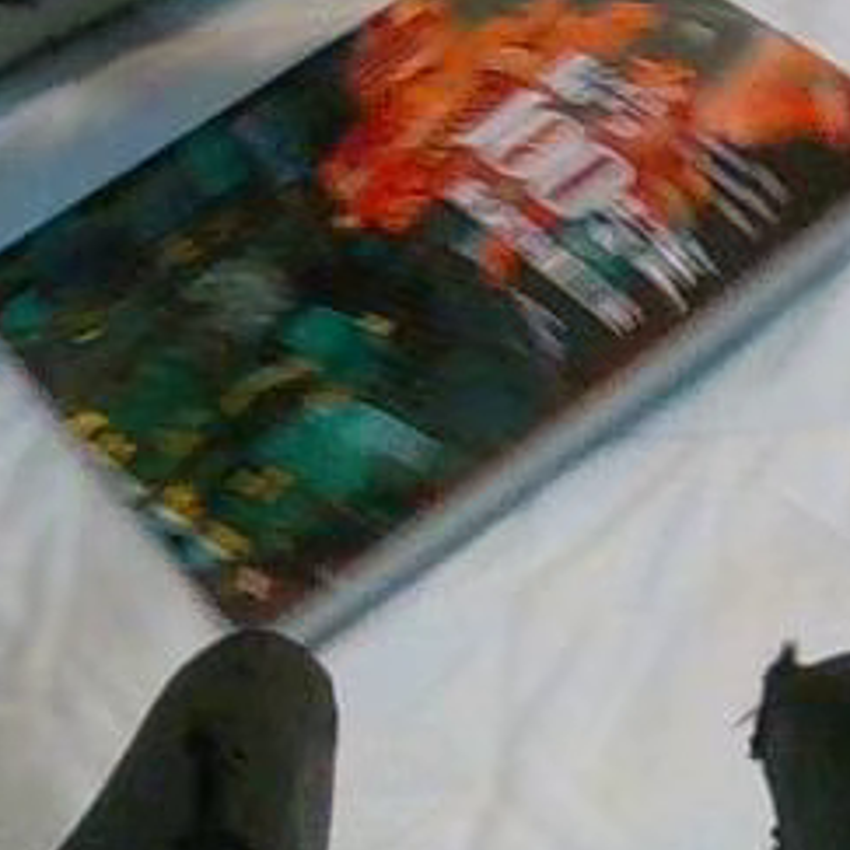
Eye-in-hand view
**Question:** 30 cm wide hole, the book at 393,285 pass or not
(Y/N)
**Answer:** Y

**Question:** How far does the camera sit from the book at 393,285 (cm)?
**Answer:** 33.8

